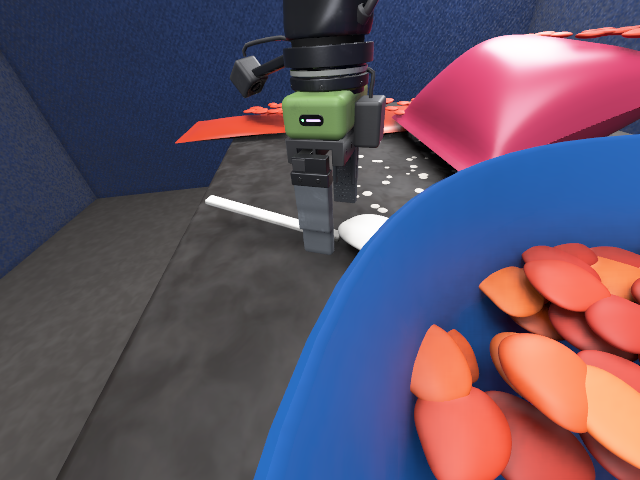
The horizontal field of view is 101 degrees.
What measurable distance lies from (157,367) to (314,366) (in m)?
0.200

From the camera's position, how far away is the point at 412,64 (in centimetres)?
183.4

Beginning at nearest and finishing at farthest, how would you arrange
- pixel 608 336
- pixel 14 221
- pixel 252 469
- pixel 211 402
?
pixel 608 336 → pixel 252 469 → pixel 211 402 → pixel 14 221

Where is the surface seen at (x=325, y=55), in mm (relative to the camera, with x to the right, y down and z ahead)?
(4, -125, 178)

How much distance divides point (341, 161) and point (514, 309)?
0.488 ft

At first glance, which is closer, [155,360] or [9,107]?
[155,360]

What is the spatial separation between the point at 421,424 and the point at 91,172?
2.702 m

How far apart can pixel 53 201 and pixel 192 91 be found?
47.14 inches

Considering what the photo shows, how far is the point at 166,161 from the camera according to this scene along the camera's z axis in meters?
2.040

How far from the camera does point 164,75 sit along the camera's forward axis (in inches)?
67.57

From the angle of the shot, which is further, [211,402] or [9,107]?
[9,107]

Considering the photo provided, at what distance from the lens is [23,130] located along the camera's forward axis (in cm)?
163.4

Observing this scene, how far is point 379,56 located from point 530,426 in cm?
215.8

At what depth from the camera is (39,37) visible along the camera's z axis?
1.543 m

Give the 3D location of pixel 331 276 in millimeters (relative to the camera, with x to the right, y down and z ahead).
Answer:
(12, 38, 270)

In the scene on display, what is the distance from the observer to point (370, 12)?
16.9cm

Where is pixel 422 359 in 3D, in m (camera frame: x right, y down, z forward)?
(0.048, 0.056, 0.123)

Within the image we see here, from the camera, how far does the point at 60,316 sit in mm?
1186

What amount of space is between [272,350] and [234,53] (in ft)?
6.645

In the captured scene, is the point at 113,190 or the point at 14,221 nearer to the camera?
the point at 14,221

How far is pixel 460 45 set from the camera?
5.898 ft

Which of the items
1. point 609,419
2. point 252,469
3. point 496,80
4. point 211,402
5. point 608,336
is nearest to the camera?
point 609,419

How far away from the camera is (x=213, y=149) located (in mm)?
2026
